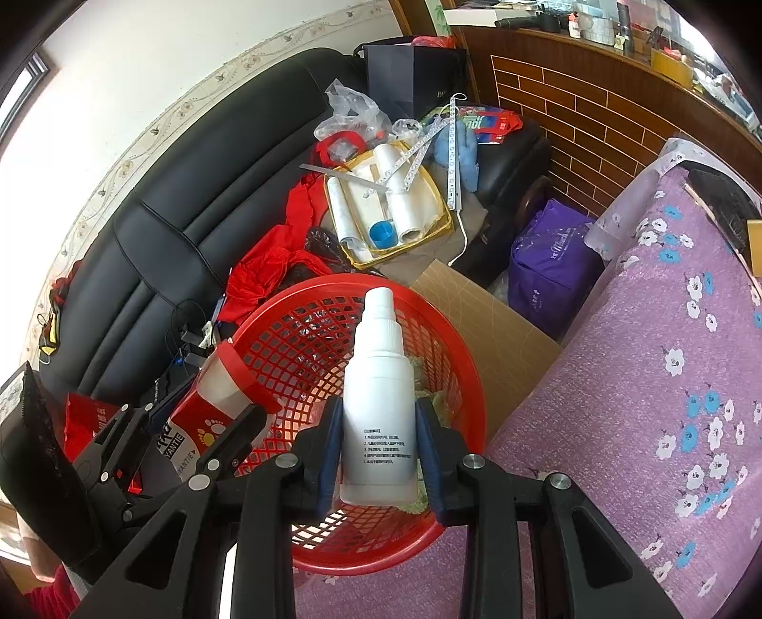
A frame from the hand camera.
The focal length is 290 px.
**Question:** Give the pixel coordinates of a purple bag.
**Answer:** (547, 272)

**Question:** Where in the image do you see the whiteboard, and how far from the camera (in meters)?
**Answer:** I can't find the whiteboard in this picture.

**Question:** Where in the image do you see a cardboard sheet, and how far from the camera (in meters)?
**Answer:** (485, 324), 0.345 m

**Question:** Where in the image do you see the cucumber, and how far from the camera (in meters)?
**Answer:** I can't see the cucumber here.

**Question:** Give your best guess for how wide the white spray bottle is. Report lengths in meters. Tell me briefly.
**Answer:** 0.030 m

